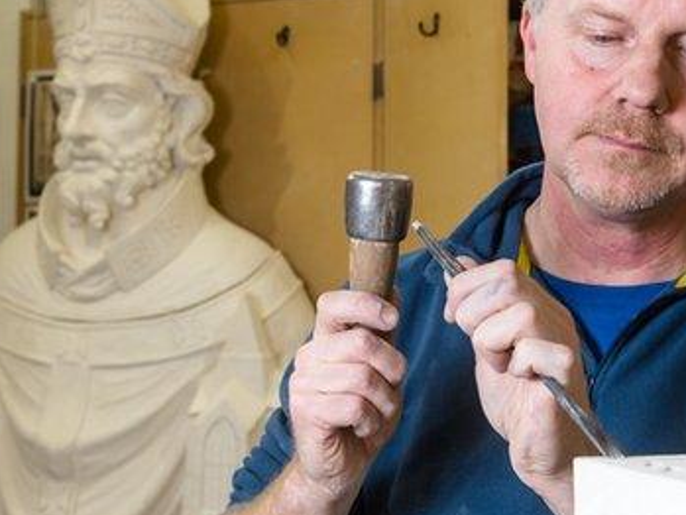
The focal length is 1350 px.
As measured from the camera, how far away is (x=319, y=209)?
3233 millimetres

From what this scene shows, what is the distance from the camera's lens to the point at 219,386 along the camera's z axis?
115 inches

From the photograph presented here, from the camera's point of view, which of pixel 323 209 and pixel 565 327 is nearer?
pixel 565 327

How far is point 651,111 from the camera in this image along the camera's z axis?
1.07 m

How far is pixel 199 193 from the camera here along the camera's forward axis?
3.12 metres

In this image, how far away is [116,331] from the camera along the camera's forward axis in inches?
119

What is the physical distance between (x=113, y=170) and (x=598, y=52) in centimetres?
204

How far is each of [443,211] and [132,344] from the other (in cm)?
75

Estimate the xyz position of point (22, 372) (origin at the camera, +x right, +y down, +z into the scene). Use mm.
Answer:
(-727, 261, 3075)

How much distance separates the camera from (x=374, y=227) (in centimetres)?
91

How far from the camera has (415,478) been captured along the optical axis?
45.9 inches

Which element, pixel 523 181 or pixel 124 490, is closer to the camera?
pixel 523 181

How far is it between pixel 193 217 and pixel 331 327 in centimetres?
212

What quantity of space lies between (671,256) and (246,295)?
186 cm

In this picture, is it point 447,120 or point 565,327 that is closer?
point 565,327

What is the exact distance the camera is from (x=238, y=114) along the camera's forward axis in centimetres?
333

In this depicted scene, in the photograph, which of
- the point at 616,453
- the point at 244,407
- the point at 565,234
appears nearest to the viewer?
the point at 616,453

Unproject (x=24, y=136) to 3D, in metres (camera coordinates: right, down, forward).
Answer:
(-0.82, -0.31, 3.48)

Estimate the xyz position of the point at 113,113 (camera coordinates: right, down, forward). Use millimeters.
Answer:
(-512, -322, 3008)

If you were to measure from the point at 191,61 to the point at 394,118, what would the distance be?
49 centimetres

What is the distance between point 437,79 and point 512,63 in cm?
21

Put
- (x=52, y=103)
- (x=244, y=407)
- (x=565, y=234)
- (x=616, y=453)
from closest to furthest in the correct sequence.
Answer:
(x=616, y=453) < (x=565, y=234) < (x=244, y=407) < (x=52, y=103)

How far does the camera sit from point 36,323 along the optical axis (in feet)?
10.1
